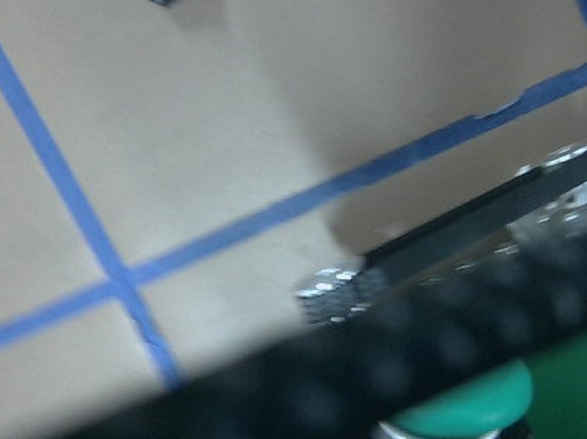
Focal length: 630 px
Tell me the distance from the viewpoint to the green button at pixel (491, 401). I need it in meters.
The green button at pixel (491, 401) sits about 0.127 m away.

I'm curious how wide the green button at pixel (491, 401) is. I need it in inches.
0.4 in, roughly.

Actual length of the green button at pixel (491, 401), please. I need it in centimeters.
Somewhere around 2.6 cm.

